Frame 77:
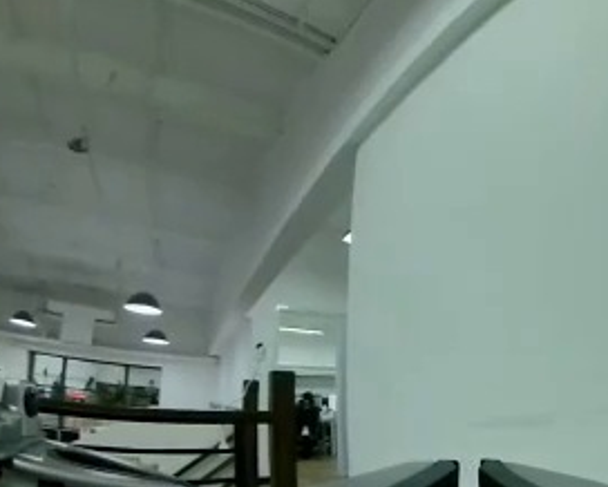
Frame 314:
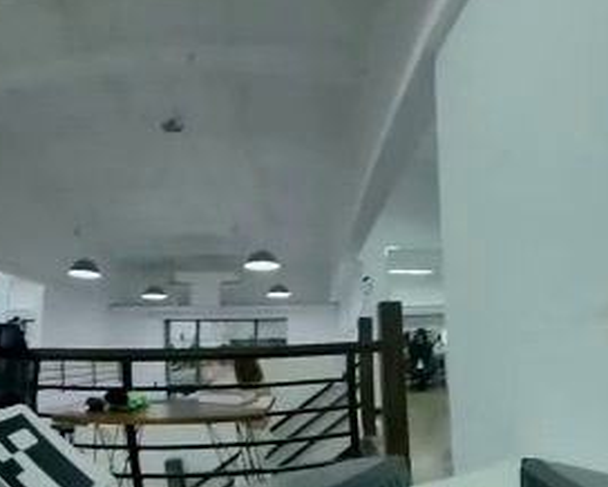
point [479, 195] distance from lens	78.5 centimetres
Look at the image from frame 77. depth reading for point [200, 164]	397.8 centimetres
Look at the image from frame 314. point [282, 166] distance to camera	489.4 centimetres
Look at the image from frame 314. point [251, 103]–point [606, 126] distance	374.7 centimetres
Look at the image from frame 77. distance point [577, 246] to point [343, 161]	125.3 centimetres
